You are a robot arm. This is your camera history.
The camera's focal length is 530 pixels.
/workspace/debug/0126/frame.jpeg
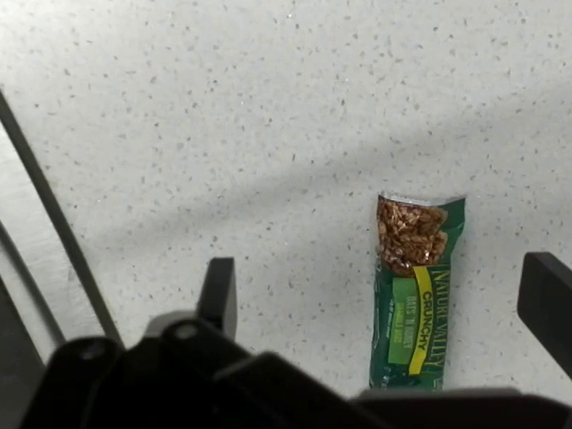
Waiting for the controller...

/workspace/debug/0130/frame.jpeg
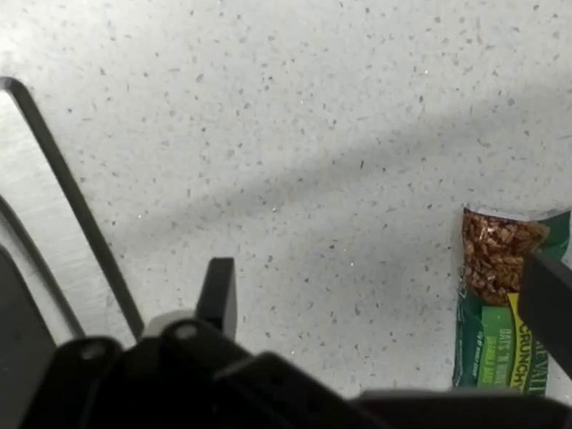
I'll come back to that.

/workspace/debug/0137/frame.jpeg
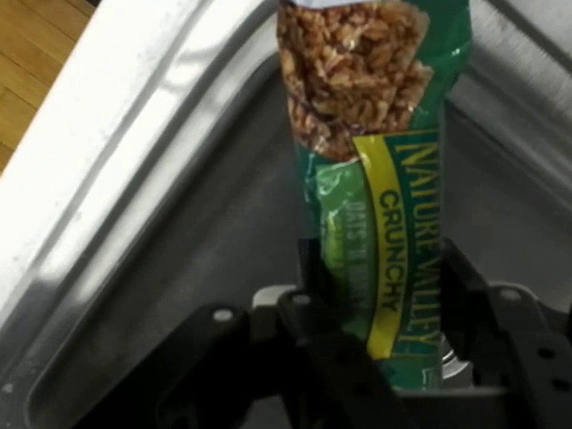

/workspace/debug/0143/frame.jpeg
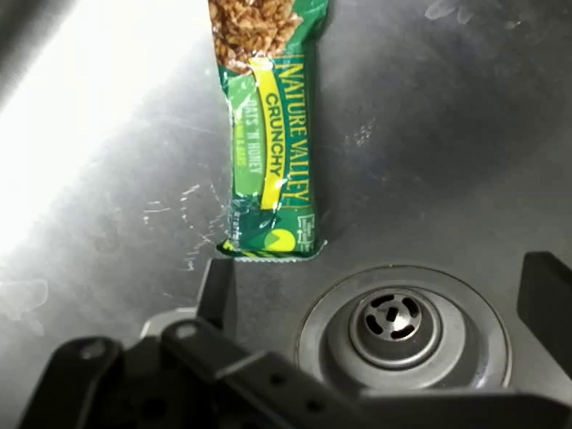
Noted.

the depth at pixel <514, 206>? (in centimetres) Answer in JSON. {"value_cm": 26.0}
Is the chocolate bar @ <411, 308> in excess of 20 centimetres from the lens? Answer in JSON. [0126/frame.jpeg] {"value": true}
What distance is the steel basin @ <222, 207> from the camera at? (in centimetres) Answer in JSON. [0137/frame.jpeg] {"value_cm": 34.4}
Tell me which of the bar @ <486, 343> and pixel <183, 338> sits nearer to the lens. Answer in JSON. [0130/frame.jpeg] {"value": "pixel <183, 338>"}
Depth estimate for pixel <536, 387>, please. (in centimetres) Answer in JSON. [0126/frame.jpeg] {"value_cm": 34.8}
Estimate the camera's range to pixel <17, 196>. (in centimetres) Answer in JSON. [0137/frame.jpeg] {"value_cm": 29.6}
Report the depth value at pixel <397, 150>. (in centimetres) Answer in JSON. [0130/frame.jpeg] {"value_cm": 25.2}
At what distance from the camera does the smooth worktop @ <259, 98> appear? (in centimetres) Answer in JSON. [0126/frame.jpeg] {"value_cm": 28.7}
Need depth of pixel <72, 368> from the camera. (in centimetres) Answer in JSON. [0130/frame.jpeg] {"value_cm": 10.0}
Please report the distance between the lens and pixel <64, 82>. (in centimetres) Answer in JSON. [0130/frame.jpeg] {"value_cm": 24.3}
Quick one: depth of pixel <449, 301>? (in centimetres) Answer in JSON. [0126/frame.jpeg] {"value_cm": 32.7}
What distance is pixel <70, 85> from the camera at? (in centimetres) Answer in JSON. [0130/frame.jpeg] {"value_cm": 24.3}
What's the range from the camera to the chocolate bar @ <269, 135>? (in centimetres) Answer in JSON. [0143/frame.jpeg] {"value_cm": 23.8}
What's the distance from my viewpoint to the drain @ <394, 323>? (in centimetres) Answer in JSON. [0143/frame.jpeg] {"value_cm": 31.3}
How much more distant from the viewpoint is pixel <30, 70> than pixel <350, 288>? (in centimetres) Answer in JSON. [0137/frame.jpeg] {"value_cm": 99.8}
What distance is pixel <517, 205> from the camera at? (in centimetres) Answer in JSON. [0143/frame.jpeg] {"value_cm": 26.0}
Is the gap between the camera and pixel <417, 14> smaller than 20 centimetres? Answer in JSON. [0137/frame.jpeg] {"value": true}
